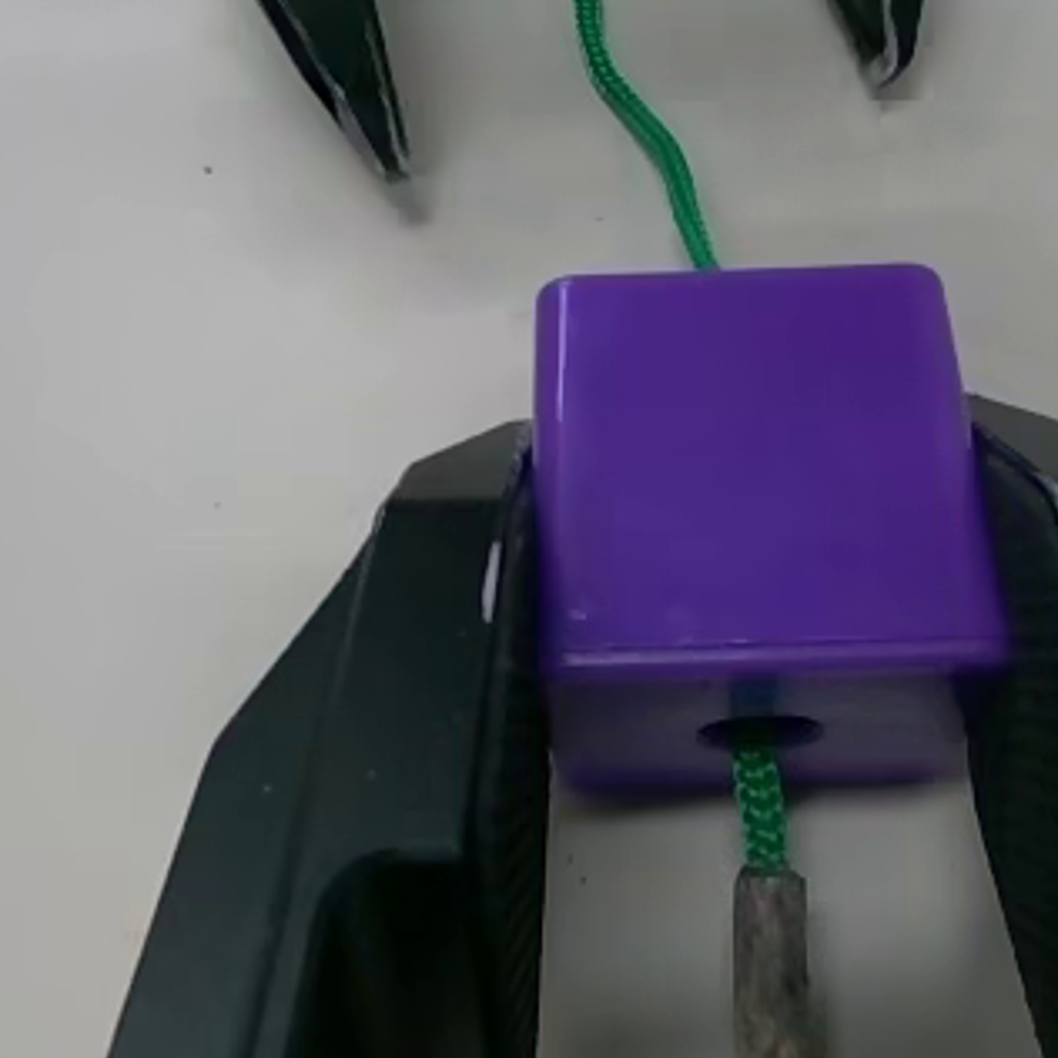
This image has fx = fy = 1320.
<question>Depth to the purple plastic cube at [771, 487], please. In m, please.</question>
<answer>~0.083 metres</answer>
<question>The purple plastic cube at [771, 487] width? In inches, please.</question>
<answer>~1.1 inches</answer>
